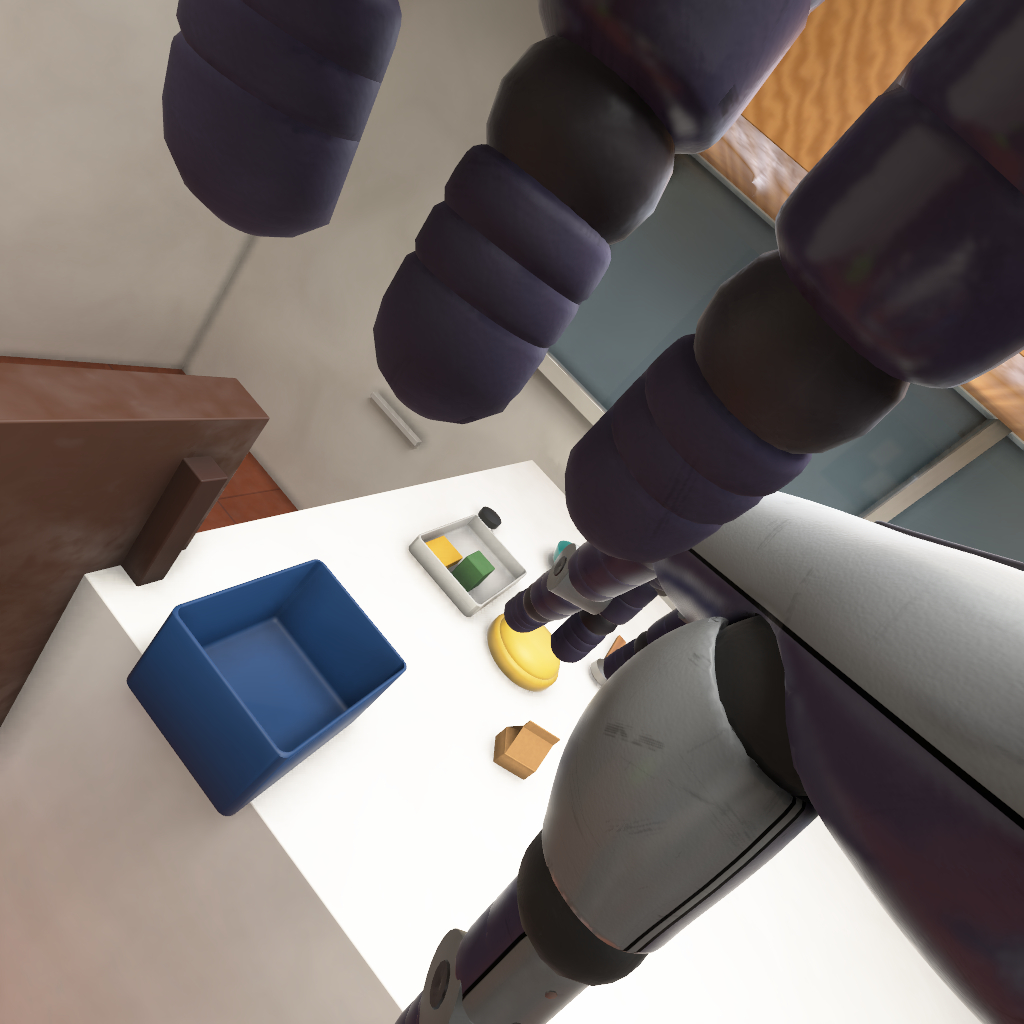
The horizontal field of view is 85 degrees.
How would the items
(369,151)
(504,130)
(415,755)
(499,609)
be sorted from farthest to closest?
(369,151)
(499,609)
(415,755)
(504,130)

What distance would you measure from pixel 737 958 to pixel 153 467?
38.46 inches

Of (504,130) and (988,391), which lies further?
(988,391)

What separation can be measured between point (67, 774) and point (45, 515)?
0.358 metres

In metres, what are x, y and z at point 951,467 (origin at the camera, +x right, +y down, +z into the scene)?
(1.050, -0.106, 1.335)

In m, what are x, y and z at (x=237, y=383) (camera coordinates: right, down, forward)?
(-0.281, -0.132, 0.572)

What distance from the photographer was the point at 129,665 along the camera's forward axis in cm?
54.7

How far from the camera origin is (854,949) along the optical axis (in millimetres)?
1016

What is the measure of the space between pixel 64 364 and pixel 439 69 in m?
1.607

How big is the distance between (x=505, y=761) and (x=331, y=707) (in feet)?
0.813

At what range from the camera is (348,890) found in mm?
513

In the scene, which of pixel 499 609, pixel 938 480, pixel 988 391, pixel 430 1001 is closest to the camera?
pixel 430 1001

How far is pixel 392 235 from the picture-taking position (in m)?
1.887

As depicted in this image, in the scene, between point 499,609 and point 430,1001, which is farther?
point 499,609

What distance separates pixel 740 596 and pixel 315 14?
8.2 cm

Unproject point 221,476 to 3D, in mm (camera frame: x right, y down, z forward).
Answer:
(-279, -34, 537)

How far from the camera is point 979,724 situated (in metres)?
0.049

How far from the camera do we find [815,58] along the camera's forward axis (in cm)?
98.1

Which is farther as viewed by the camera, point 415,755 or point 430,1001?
point 415,755

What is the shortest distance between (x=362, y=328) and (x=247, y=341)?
0.557 m

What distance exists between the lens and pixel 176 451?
0.507m

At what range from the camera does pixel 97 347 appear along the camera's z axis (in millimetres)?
2020

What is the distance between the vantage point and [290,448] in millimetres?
2212
